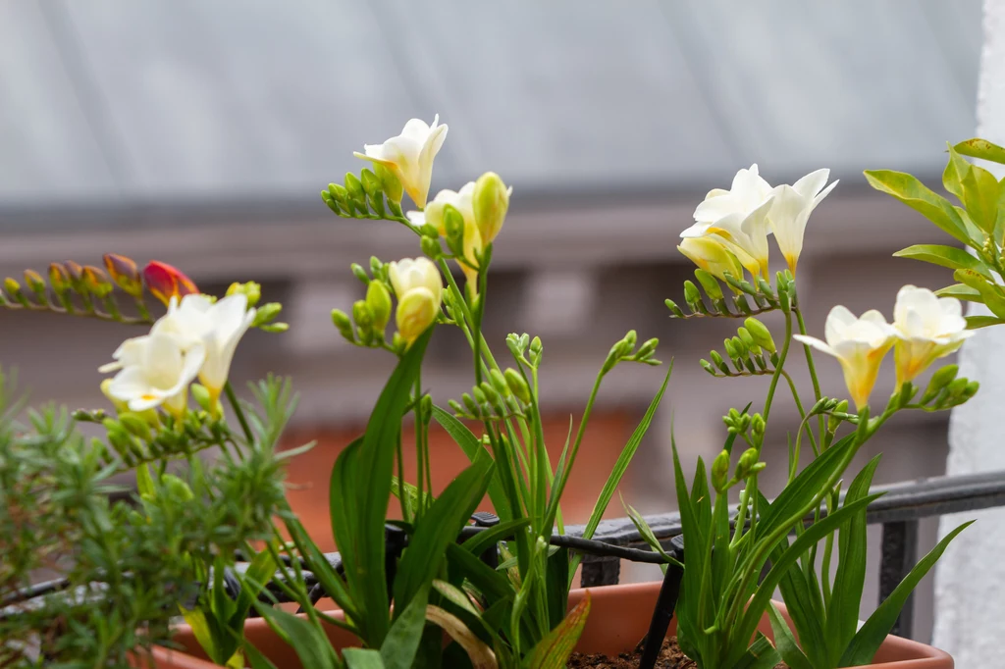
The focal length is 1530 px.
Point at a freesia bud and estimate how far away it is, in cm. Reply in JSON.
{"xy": [491, 205], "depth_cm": 74.7}
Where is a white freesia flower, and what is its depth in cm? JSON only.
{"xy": [739, 219], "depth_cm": 84.0}
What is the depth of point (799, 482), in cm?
83.1
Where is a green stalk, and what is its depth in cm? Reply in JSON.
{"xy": [811, 370], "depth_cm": 84.2}
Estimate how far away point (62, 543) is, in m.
0.683
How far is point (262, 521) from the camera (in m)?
0.686
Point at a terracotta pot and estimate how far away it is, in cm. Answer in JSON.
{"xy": [600, 637], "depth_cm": 94.0}
